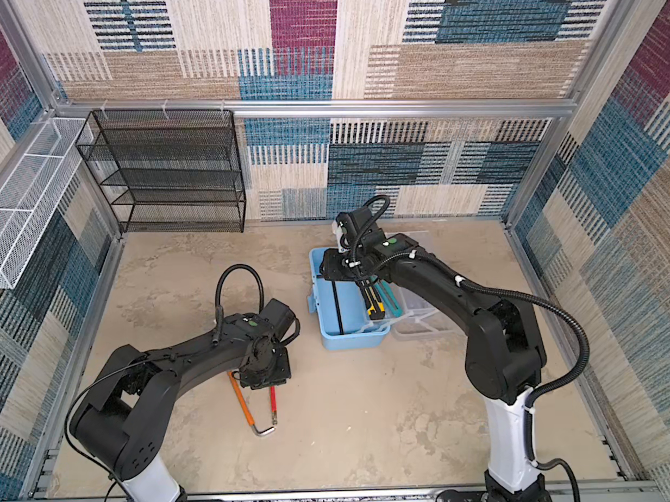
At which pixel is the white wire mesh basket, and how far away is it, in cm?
(52, 159), 89.9 cm
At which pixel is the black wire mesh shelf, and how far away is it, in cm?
(154, 170), 112.5 cm
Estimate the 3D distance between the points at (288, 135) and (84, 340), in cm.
73.4
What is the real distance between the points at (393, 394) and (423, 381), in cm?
7.9
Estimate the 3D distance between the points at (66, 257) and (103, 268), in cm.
18.6
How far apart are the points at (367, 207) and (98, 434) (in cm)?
54.8
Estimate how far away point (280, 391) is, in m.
0.91
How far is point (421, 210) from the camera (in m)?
1.26
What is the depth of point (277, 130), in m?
1.04
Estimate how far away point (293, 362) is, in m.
0.95
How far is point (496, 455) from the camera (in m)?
0.64
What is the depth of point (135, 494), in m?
0.56
